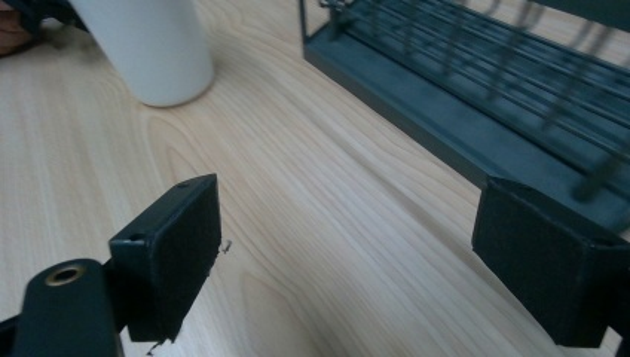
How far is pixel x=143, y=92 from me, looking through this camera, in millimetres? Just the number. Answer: 230
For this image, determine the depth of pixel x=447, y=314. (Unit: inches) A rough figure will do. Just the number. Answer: 5
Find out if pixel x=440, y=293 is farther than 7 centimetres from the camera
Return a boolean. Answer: True
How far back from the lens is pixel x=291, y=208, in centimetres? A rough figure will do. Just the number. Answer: 18
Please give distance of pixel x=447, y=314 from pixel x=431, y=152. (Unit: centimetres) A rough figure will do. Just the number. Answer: 10
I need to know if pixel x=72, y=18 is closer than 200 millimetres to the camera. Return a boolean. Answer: False
